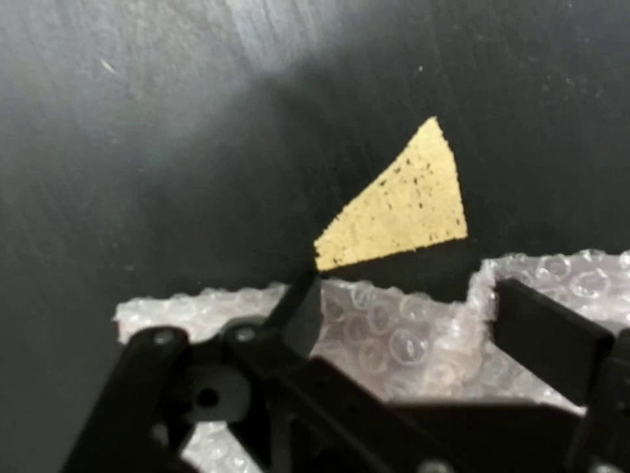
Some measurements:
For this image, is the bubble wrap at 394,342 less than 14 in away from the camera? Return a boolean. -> true
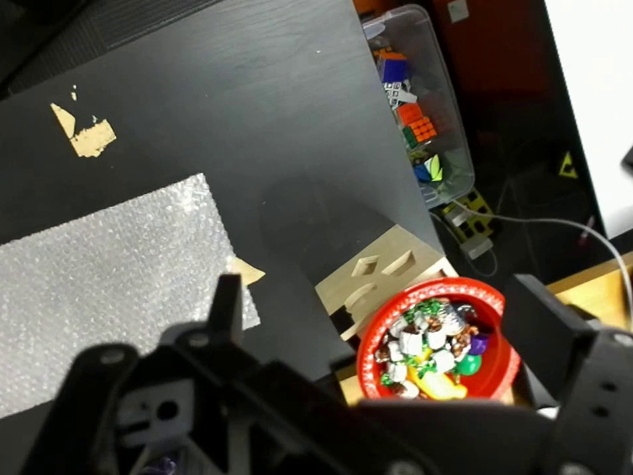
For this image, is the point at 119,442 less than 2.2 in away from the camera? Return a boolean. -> false
